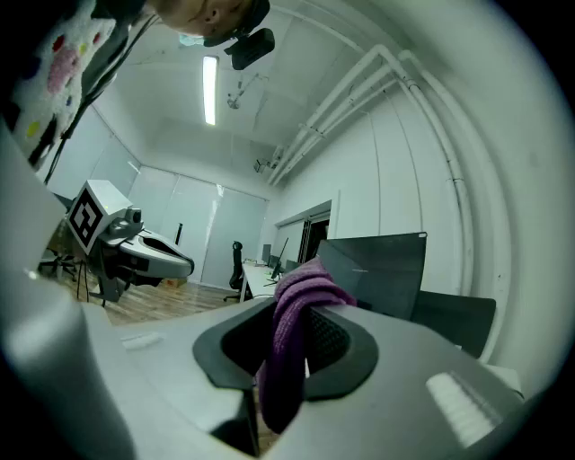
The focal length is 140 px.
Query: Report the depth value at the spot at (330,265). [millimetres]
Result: 722 millimetres.
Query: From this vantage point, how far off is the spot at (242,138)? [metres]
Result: 3.269 metres.
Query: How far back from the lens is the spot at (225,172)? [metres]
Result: 3.185 metres.
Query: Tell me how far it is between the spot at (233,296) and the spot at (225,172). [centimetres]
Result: 292.3 centimetres.
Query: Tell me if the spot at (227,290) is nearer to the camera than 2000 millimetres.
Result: Nope.
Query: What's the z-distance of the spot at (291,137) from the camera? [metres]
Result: 2.680 metres.
